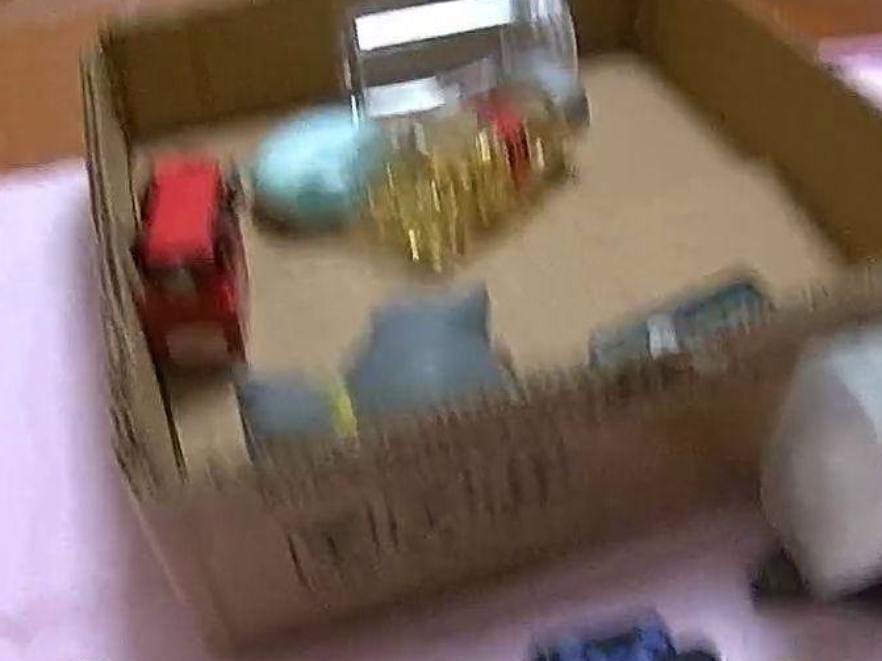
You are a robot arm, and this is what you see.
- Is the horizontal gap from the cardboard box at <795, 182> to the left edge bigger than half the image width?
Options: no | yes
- yes
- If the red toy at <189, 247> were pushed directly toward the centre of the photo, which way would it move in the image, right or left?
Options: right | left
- right
